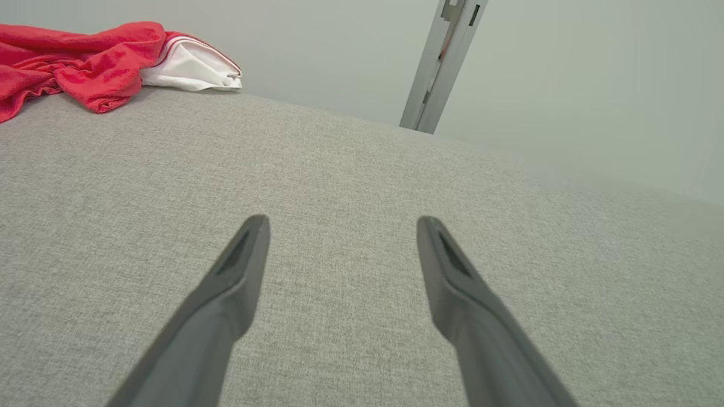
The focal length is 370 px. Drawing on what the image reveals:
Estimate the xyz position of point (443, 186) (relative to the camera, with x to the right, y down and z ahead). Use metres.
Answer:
(0.075, -0.016, 0.344)

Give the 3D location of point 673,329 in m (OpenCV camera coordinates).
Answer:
(0.219, 0.089, 0.265)

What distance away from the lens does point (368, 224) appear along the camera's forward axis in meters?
0.27

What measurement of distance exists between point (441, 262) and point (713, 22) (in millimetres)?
928

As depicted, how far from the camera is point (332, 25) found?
25.85 inches

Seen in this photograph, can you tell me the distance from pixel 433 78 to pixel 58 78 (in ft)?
1.98

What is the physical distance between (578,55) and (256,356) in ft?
2.57

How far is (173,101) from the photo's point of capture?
368 millimetres

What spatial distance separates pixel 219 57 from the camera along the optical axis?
43.1 centimetres

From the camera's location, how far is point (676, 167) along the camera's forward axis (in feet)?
2.81

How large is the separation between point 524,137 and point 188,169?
2.360 feet

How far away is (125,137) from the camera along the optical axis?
29.0cm

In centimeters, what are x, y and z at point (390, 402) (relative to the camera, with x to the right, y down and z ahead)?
(1.4, 9.6, 17.6)

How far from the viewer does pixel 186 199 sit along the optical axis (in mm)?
244

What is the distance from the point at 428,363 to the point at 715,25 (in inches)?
34.86

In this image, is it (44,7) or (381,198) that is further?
(44,7)

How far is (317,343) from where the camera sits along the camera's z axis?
18.8cm

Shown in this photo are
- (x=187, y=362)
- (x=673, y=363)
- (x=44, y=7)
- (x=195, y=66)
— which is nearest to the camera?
(x=187, y=362)

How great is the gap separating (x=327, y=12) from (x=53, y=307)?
62.4 cm

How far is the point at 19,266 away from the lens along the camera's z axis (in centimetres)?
17.6

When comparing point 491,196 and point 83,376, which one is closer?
point 83,376

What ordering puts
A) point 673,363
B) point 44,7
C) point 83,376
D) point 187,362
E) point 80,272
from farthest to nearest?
point 44,7 > point 673,363 > point 80,272 > point 83,376 > point 187,362
